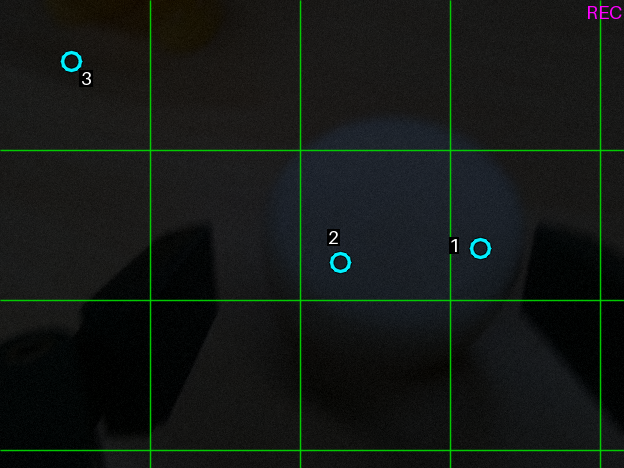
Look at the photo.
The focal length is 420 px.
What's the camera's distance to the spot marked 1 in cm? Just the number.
9.2
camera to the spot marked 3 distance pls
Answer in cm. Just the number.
19.4
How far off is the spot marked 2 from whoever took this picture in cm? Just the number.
9.2
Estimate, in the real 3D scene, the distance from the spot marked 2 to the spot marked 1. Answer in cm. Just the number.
3.1
